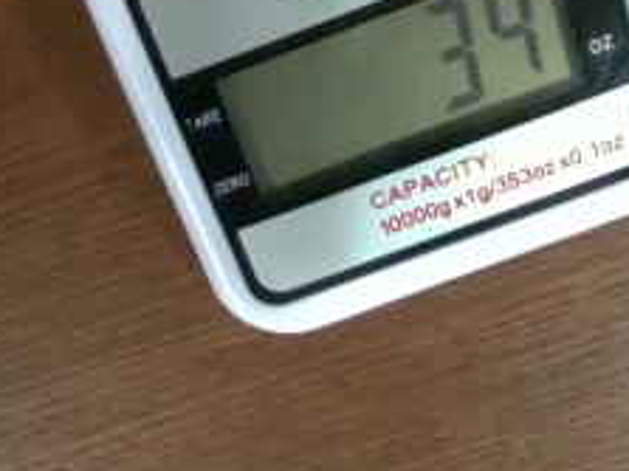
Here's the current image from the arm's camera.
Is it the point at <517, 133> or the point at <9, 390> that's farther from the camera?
The point at <9, 390>

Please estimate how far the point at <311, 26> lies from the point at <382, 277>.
4.1 centimeters

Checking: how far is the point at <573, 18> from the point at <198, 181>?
6.2 centimeters

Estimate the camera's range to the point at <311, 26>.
13.7 centimeters

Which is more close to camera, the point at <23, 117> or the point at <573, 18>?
The point at <573, 18>

